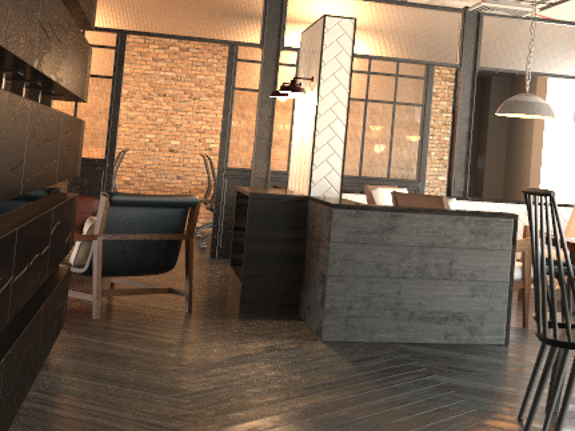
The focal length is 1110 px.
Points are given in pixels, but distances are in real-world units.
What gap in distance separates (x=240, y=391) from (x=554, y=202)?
6.39 feet

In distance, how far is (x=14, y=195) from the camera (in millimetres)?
3430

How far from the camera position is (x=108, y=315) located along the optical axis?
24.9 ft

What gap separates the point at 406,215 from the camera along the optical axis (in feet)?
22.6

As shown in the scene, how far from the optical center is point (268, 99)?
10.9 m

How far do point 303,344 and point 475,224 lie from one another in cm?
127

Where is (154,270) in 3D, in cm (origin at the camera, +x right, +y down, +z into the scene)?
(-84, 35, 785)

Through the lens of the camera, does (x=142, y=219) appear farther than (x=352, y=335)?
Yes

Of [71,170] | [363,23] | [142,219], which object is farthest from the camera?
[363,23]

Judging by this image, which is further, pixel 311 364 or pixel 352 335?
pixel 352 335

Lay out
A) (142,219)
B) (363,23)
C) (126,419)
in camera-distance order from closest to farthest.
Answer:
(126,419)
(142,219)
(363,23)

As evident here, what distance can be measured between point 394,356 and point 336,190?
1882 mm

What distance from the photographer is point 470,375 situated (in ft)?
19.4

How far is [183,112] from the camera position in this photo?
1561 cm

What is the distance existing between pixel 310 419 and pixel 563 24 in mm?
7505

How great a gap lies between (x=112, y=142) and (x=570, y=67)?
15.5ft

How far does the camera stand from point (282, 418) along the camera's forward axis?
15.9ft

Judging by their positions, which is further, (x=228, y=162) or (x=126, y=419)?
(x=228, y=162)

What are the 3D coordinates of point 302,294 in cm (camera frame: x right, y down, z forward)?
(13, 54, 790)

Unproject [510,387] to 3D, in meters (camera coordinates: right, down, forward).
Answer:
(1.13, 0.88, 5.63)

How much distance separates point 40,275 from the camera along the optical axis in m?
4.56

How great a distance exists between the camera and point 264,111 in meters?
11.0

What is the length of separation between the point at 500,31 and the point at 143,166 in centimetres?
610
